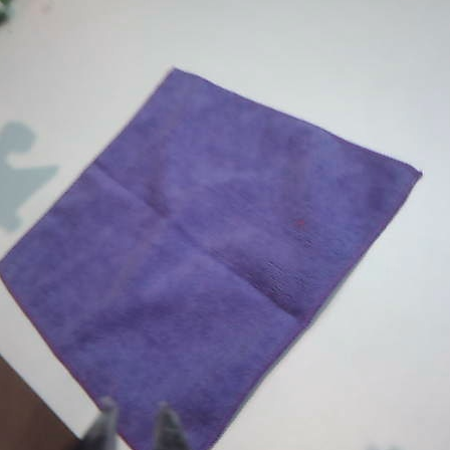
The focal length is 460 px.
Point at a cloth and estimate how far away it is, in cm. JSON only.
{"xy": [199, 244], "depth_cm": 39.1}
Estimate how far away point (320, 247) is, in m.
0.354
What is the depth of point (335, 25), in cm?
48.1
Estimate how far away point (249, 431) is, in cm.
31.1
